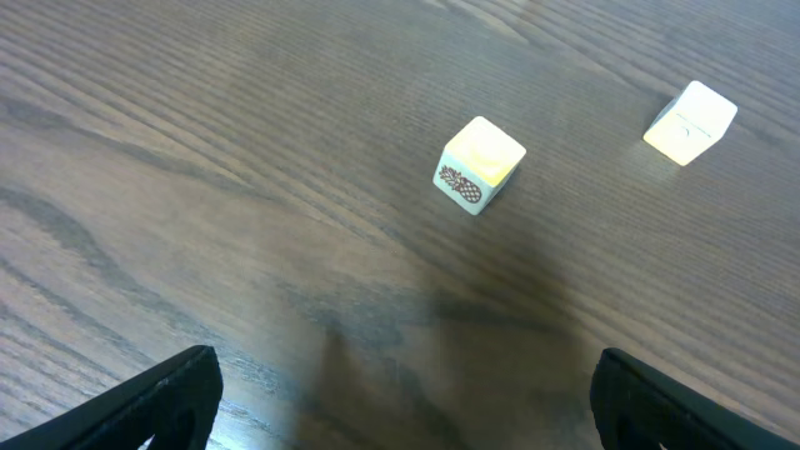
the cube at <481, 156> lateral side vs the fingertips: Right.
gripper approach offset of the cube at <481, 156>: 10.8 cm.
